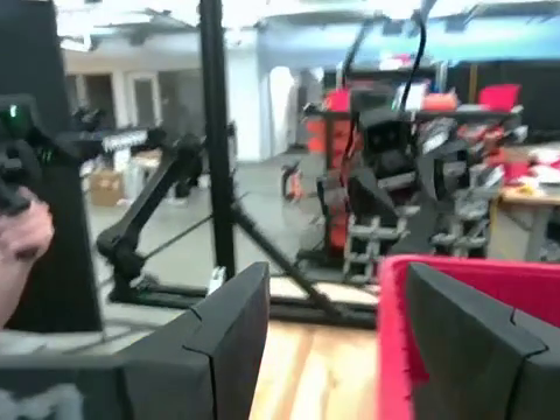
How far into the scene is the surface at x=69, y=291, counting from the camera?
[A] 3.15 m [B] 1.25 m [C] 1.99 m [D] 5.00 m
C
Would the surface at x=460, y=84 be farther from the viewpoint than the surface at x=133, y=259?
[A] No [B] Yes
B
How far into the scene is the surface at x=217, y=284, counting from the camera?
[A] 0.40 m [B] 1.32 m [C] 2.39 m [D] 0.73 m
D
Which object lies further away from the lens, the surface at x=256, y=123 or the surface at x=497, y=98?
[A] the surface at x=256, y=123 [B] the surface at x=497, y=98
A
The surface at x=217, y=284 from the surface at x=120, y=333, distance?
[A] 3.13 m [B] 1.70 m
B
